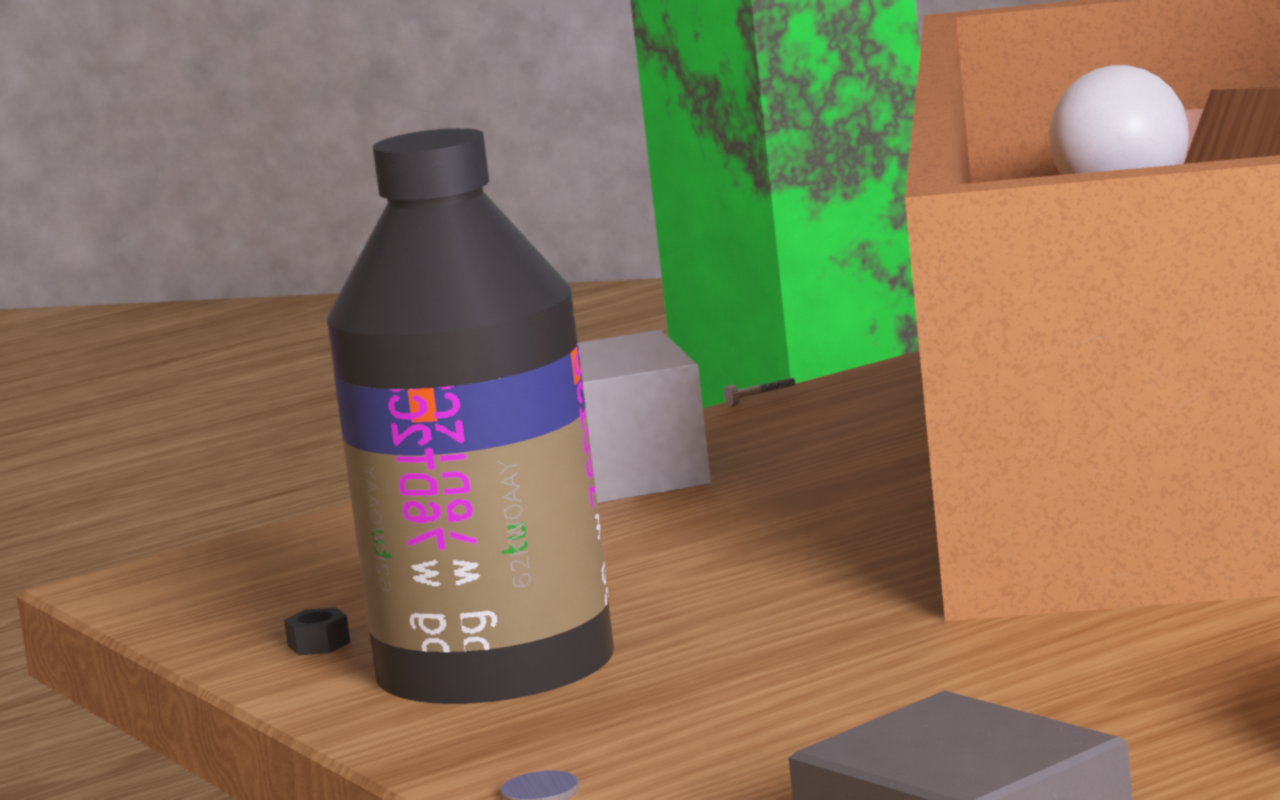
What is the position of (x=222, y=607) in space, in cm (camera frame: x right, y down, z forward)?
(-12.5, 6.2, 110.4)

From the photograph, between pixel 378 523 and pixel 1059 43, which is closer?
pixel 378 523

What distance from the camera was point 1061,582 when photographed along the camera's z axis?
3.315 feet

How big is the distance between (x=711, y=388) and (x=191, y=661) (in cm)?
152.7

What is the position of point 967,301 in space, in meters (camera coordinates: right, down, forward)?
(0.088, -0.027, 0.992)

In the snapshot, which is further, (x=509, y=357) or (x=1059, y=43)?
(x=1059, y=43)

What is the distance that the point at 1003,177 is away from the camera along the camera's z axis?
1275 mm

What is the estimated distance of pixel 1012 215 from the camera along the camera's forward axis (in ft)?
3.230

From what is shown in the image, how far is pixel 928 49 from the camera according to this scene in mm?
1206

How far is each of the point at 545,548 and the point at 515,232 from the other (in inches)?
3.36

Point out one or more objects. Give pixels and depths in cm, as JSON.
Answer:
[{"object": "bolt", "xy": [736, 395], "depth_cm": 126.0}, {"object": "coin", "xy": [541, 786], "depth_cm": 92.1}]

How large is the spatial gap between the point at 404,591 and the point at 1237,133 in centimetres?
26.3

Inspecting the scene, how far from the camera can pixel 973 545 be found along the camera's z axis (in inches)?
39.76

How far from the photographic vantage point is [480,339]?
0.969m

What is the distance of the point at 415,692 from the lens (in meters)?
1.000

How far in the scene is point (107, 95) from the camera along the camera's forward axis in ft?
16.149

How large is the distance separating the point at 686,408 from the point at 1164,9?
23.1 cm

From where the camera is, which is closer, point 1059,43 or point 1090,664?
point 1090,664
